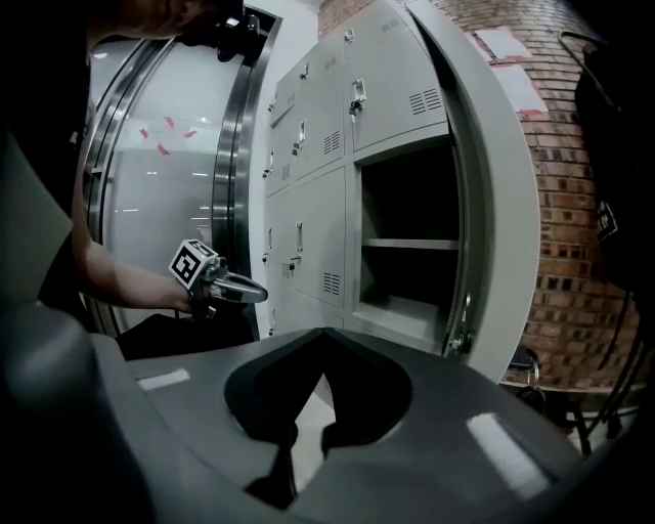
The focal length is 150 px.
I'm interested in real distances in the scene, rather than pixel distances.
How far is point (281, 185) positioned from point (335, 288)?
1.722ft

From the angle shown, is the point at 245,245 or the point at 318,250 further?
the point at 245,245

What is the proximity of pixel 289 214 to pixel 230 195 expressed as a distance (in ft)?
1.677

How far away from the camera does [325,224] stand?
46.9 centimetres

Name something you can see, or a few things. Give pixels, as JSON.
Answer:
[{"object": "locker door", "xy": [495, 204]}]

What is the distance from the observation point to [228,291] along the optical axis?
0.839 ft

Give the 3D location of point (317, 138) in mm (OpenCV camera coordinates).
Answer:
(-37, -433, 468)

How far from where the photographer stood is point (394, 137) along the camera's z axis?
0.285 m

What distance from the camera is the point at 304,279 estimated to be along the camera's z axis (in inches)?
22.57

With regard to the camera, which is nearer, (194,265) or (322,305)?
(194,265)

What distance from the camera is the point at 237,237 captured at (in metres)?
0.748

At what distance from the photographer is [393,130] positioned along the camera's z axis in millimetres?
283

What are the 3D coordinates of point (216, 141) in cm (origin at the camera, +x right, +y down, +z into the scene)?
(-73.1, -77.5, 73.1)

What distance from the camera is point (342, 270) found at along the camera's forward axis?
1.429ft

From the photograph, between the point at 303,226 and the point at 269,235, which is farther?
the point at 269,235

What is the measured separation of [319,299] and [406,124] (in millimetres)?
549

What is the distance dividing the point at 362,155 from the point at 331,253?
0.287 meters

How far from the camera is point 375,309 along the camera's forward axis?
42.7 centimetres
